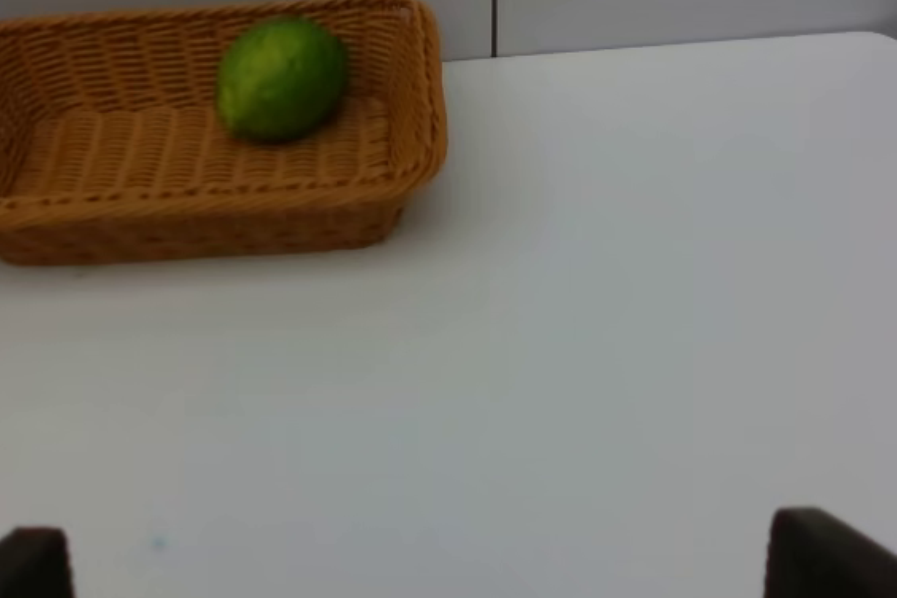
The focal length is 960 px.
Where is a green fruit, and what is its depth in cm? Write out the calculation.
Position in the image: (283, 73)
Edge pixels: (218, 79), (347, 79)
Span in the image = 347 - 218 = 129 px
Physical span ~ 7.9 cm
Depth = focal length * physical span / span in the image = 960 * 7.9 / 129 = 58.8 cm
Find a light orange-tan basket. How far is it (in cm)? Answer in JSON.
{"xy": [72, 142], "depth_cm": 63.1}
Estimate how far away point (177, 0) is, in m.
0.64
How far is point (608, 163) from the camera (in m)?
0.58
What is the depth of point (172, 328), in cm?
51.5
